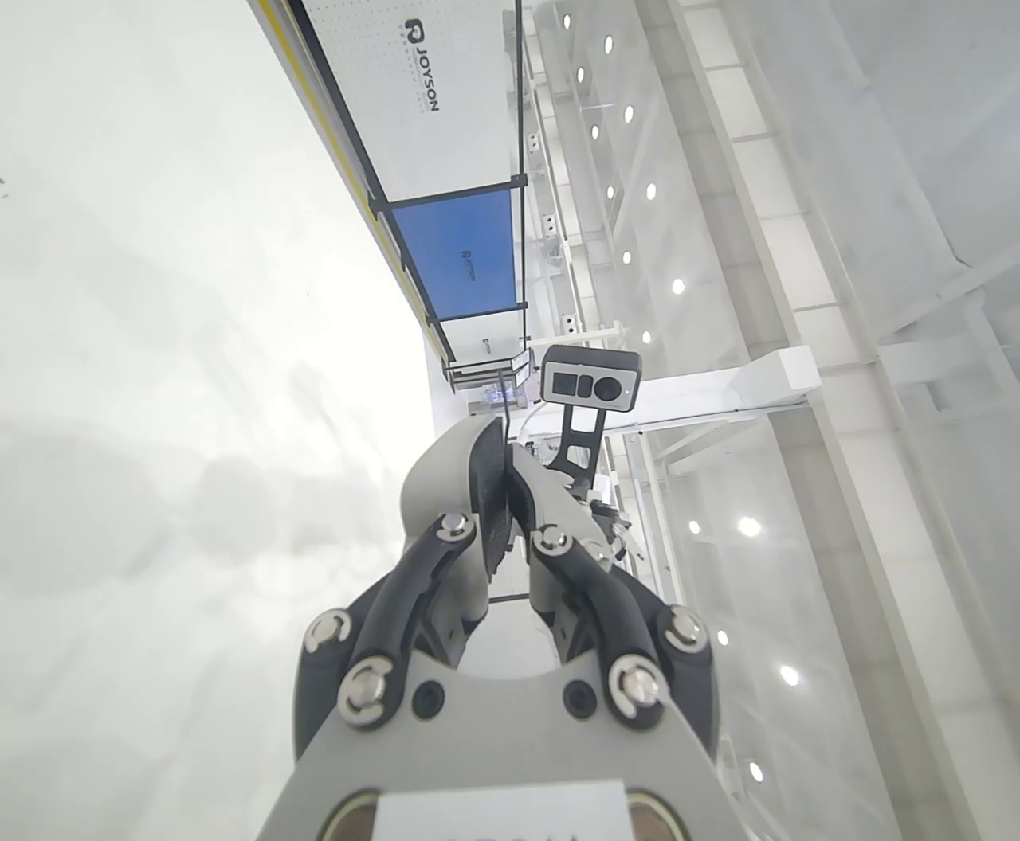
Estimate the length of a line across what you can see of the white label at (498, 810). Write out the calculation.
Real size: about 3.3 cm
Opposite edges: (377, 810), (627, 810)
Size in the image = 627 - 377 = 250 px
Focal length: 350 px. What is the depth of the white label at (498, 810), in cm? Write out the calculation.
Depth = focal length * real size / size in the image = 350 * 3.3 / 250 = 4.6 cm
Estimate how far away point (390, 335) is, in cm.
52.9
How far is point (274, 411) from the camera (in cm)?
25.1
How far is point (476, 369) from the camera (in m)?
3.38
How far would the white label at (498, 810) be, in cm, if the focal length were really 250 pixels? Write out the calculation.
Depth = focal length * real size / size in the image = 250 * 3.3 / 250 = 3.3 cm
